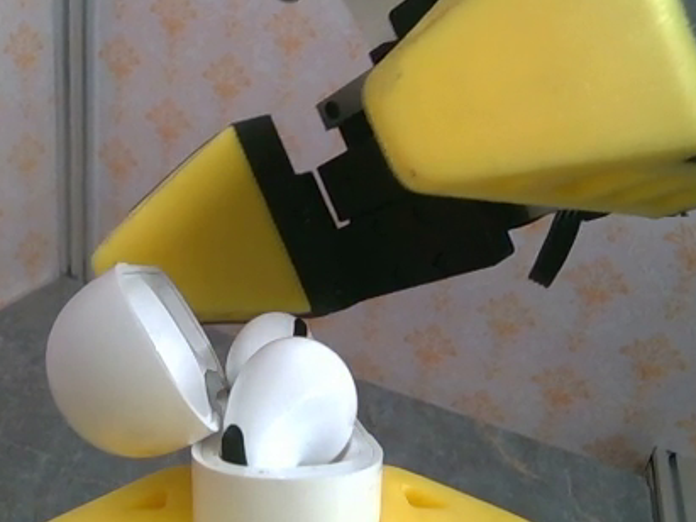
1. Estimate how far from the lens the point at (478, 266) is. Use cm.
about 17.4 cm
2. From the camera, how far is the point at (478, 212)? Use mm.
about 170 mm
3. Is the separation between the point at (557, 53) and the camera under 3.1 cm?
nope
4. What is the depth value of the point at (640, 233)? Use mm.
about 645 mm
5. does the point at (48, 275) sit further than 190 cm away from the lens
nope
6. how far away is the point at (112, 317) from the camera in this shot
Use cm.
about 6.3 cm
